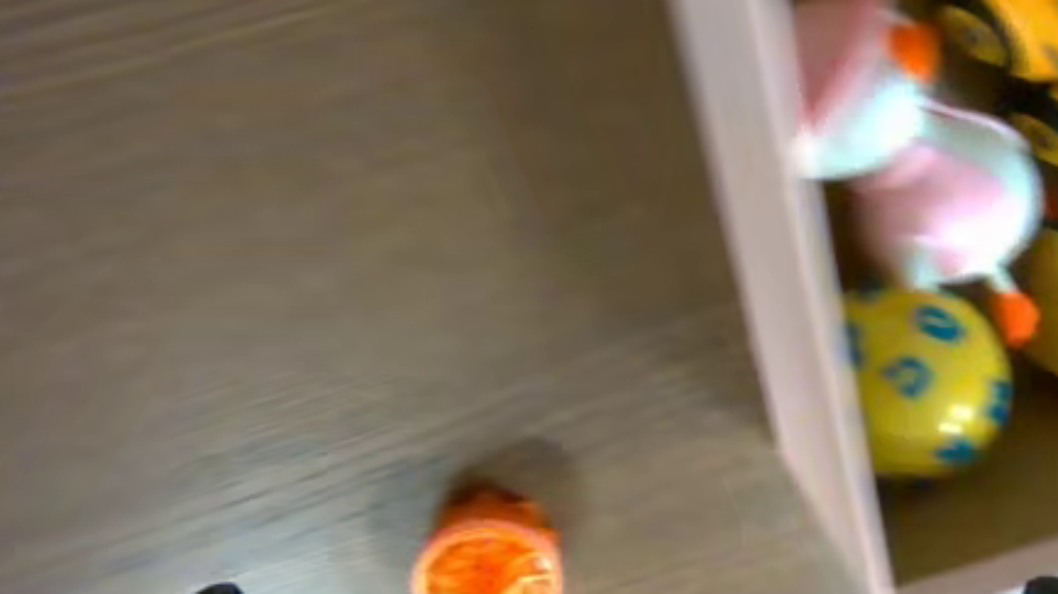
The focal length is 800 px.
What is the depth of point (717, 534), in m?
0.317
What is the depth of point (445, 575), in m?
0.283
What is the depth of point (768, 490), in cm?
31.2
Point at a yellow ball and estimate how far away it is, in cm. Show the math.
Position in the image: (929, 363)
Opposite edges: (915, 291), (951, 471)
Size in the image = sqrt((951 - 915)^2 + (471 - 291)^2) = 184 px
Actual size ≈ 5.6 cm
Distance from the camera = focal length * actual size / size in the image = 800 * 5.6 / 184 = 24.3 cm
